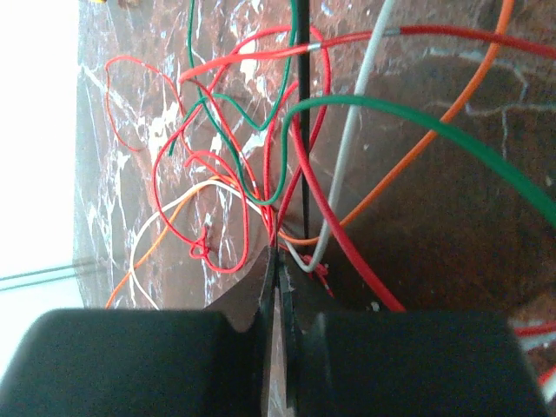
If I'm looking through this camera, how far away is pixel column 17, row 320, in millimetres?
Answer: about 613 millimetres
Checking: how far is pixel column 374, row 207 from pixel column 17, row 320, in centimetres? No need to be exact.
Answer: about 74 centimetres
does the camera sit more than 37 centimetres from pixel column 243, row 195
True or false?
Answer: false
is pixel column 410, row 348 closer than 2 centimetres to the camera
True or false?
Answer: false
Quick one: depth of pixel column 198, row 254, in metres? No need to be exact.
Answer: about 0.22 metres
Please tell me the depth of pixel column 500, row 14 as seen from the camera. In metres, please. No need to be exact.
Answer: about 0.08 metres
